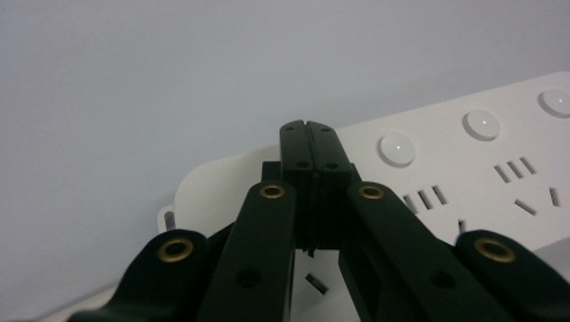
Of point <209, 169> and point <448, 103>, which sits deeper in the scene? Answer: Point <448, 103>.
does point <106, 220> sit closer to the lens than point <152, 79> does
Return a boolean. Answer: True
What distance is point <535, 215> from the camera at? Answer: 10.8 centimeters.
